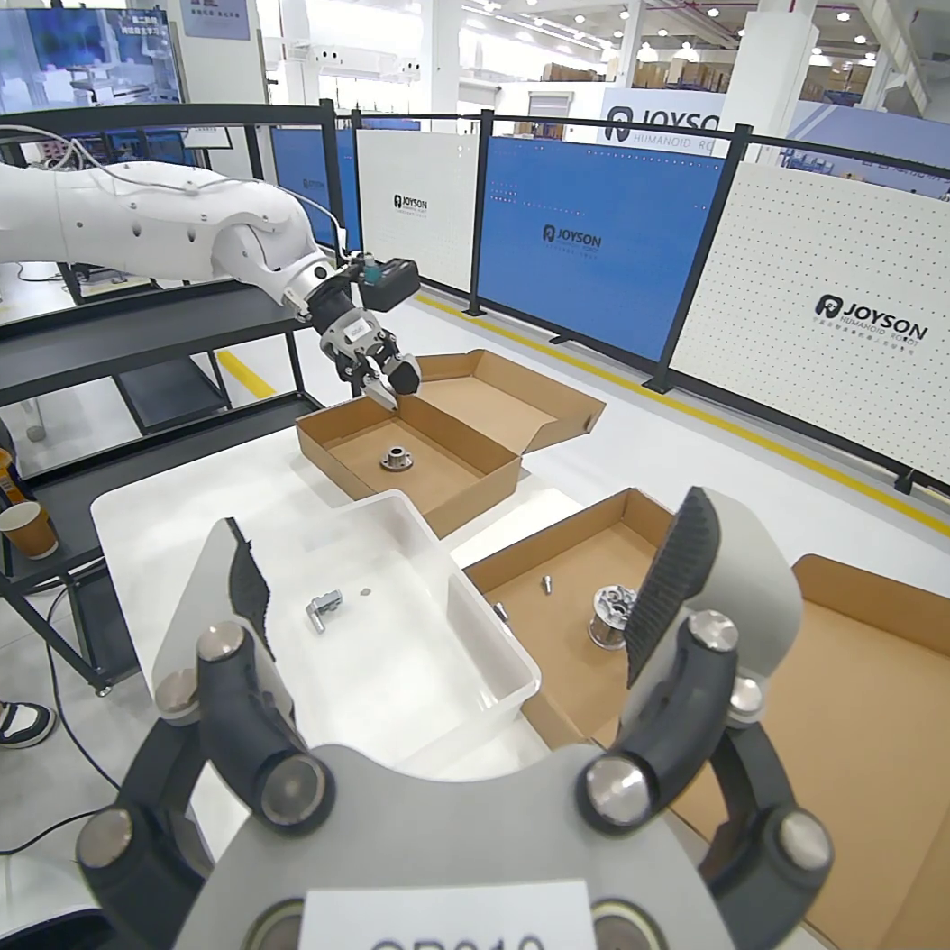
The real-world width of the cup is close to 10.9 cm.
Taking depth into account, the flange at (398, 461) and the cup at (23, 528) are 67.0 cm apart.
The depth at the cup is 71.7 cm.
